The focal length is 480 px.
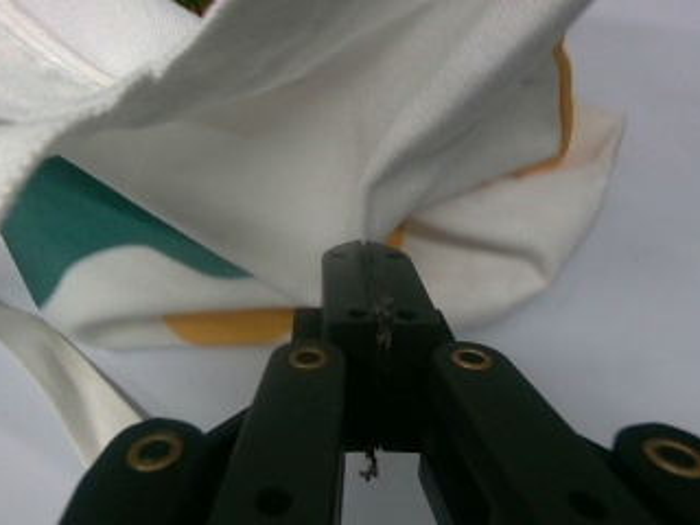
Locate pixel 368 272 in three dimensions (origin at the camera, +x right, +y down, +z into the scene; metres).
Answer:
(0.004, 0.002, 0.096)

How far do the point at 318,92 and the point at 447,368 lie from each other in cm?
9.6

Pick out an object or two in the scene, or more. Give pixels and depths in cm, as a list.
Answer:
- cloth (311, 165): 13.2 cm

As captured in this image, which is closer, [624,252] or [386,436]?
[386,436]

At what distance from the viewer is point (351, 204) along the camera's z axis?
0.419 feet

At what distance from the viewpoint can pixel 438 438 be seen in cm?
7.3

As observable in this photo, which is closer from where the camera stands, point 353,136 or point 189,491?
point 189,491

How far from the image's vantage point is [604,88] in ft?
0.81

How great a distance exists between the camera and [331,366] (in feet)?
0.23

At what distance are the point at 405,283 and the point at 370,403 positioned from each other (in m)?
0.02

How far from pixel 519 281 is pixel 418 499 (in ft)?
0.26

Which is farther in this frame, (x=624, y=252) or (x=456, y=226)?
(x=624, y=252)

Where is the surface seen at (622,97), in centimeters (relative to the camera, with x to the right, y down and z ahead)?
(13.4, -8.2, 24.4)

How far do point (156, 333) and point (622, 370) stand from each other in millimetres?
163

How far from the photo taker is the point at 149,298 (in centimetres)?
15.1

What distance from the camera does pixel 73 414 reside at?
0.499 feet

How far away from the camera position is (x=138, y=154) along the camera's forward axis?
12.7 centimetres

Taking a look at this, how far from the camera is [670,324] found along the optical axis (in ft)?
0.59
